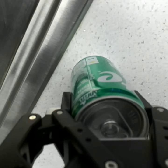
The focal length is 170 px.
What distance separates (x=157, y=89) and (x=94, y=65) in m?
0.114

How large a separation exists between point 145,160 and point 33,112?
0.587 feet

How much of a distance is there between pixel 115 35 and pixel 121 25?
13mm

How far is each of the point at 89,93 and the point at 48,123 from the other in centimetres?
3.9

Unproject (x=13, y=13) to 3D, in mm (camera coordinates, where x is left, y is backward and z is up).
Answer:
(123, -291, 125)

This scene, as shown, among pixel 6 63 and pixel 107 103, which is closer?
pixel 107 103

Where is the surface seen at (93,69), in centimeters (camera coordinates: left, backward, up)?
(-0.9, -16.6, 1.4)

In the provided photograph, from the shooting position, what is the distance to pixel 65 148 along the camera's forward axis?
105mm

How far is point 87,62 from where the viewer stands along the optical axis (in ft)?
0.615

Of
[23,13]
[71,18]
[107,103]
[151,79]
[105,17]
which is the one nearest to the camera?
[107,103]

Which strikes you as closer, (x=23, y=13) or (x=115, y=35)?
(x=115, y=35)

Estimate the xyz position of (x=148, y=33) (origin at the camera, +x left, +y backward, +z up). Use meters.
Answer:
(-0.077, -0.214, 0.061)

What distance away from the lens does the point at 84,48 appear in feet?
0.698

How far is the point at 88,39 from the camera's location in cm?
21.0

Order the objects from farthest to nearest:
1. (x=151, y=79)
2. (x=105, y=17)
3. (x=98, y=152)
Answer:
(x=151, y=79) → (x=105, y=17) → (x=98, y=152)

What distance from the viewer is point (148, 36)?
0.215 meters

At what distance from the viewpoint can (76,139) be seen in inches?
3.49

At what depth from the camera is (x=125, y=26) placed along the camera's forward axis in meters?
0.209

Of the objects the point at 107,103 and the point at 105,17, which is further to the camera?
the point at 105,17

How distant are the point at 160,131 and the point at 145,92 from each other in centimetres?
15.0

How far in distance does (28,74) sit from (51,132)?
10.0 centimetres

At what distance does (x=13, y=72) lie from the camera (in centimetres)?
19.3

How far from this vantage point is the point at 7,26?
300 millimetres
